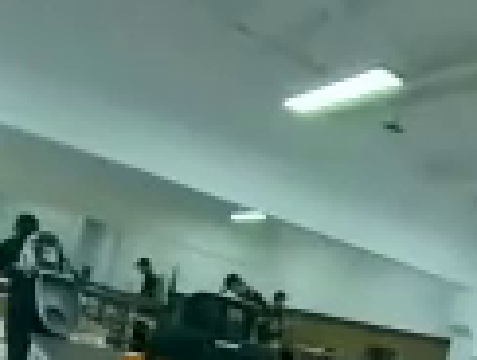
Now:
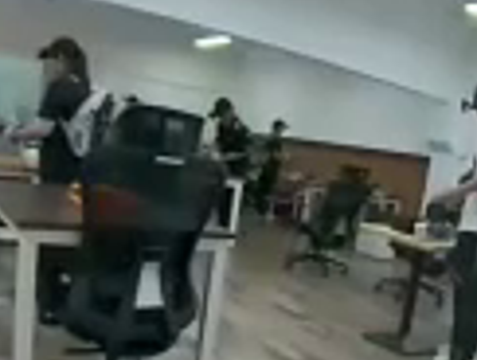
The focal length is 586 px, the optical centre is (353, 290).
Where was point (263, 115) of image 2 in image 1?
[283, 286]
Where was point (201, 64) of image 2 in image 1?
[236, 239]
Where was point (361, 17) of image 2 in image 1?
[392, 207]
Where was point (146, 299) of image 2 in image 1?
out of view
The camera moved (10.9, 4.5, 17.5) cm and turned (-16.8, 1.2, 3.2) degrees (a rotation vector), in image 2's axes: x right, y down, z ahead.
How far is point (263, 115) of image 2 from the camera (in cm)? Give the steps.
Match in image 1: (283, 286)
Lens distortion: small
Without the rotation = (283, 286) rotated by (16.8, -1.2, -3.2) degrees = (262, 113)
Parallax in y = 113 - 115 = -2 px, too small to triangulate
Estimated depth ~ 629.9 cm
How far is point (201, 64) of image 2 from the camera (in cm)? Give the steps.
Match in image 1: (236, 239)
Lens distortion: too large to triangulate
Estimated depth ~ 602.7 cm
